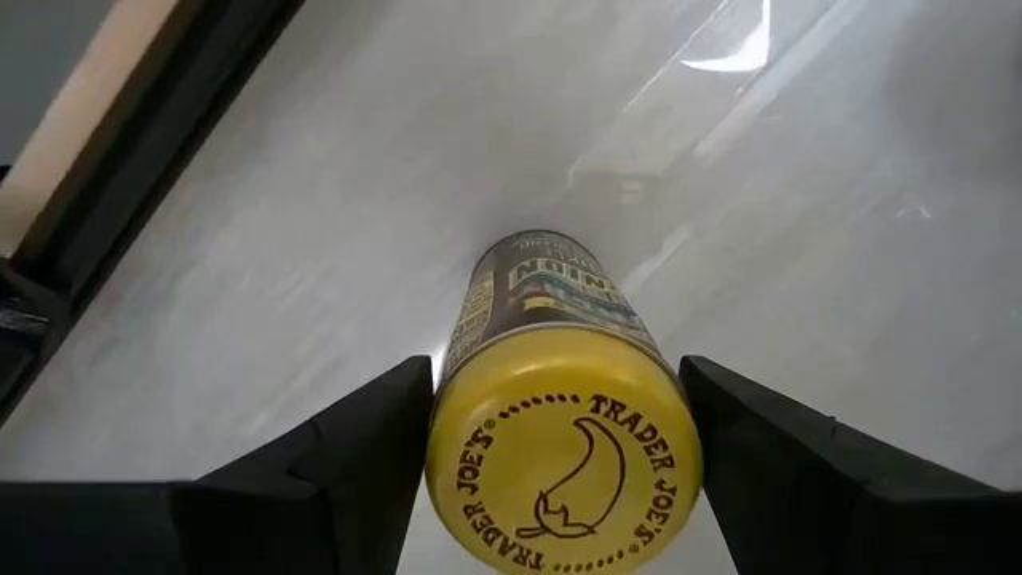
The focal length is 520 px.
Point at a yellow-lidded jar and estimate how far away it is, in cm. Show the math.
Position in the image: (562, 460)
Opposite edges: (435, 402), (687, 402)
Span in pixels = 687 - 435 = 252 px
Real span ~ 4.2 cm
Depth = focal length * real span / span in pixels = 520 * 4.2 / 252 = 8.7 cm
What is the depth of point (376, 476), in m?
0.07
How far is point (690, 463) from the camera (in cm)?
8.5
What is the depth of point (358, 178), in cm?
17.7
